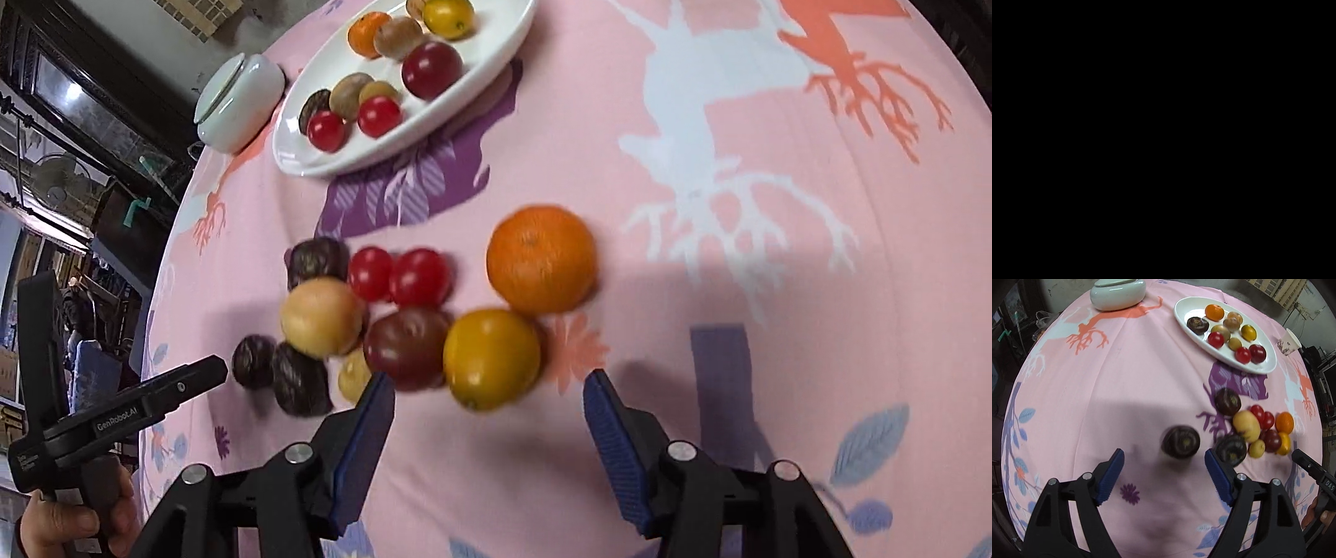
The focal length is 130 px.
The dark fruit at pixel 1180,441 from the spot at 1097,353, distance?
Roughly 7.3 inches.
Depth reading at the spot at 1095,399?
Roughly 6.3 inches.
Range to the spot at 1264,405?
Roughly 7.7 inches.
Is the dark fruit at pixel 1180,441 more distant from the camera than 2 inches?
Yes.
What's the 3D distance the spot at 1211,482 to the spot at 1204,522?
Roughly 2.5 inches.
